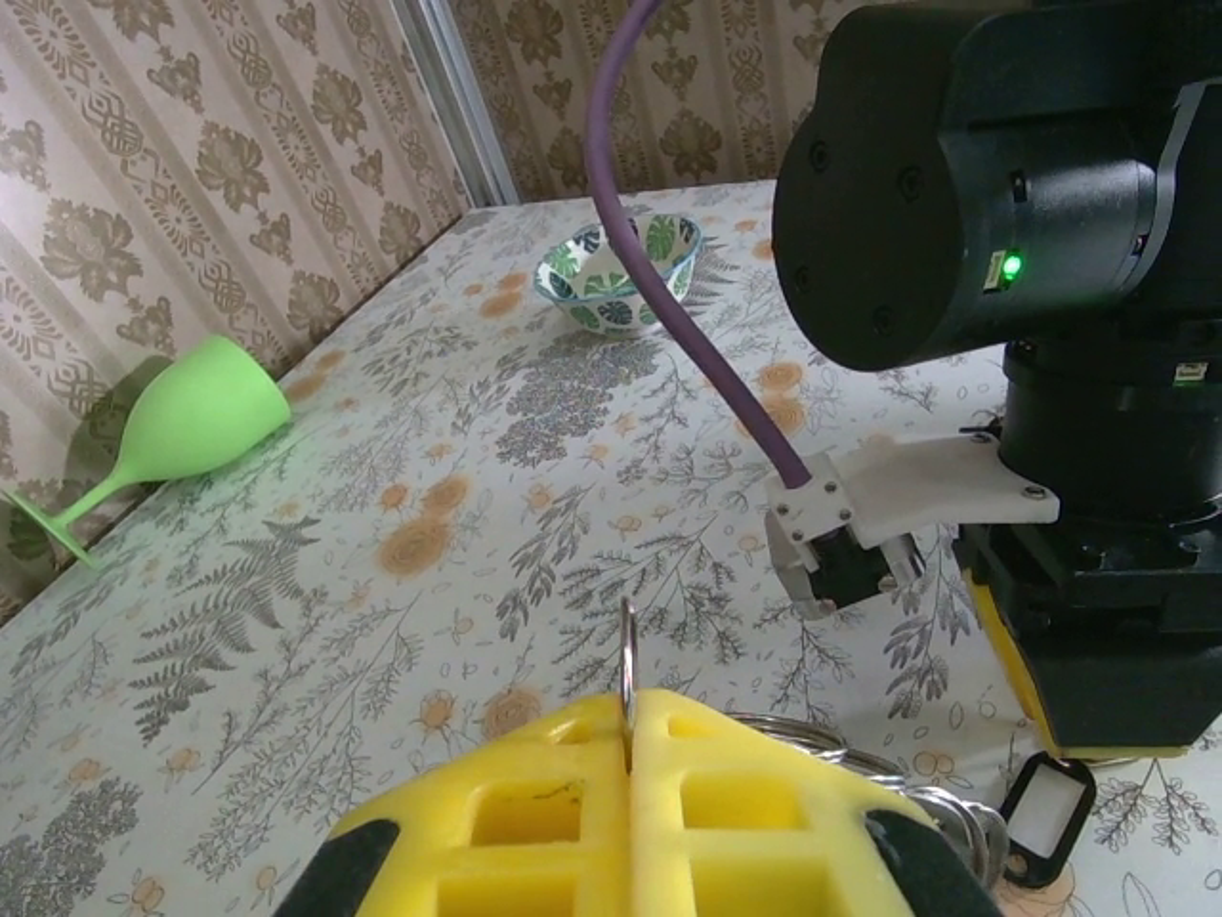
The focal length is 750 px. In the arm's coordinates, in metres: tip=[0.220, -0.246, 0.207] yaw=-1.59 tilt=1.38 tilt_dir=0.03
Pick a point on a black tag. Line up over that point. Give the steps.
Black tag: pixel (1047, 803)
Where the gripper would land: below the picture
Gap right in the picture ≈ 0.090 m
Gap up in the picture ≈ 0.071 m
Picture right, in the arm's axes = (cos(yaw), sin(yaw)) = (cos(-1.59), sin(-1.59)) = (-0.019, -1.000)
Picture up, in the arm's axes = (-sin(yaw), cos(yaw)) = (1.000, -0.019)
Move = gap right · picture right + gap up · picture up = 0.090 · (-0.019, -1.000) + 0.071 · (1.000, -0.019) = (0.069, -0.091) m
New position = tip + move = (0.220, -0.246) + (0.069, -0.091) = (0.289, -0.337) m
Length of the move = √(0.069² + (-0.091)²) = 0.114 m
Lined up to begin with (within 0.02 m)? 0.114 ≥ 0.02, so no
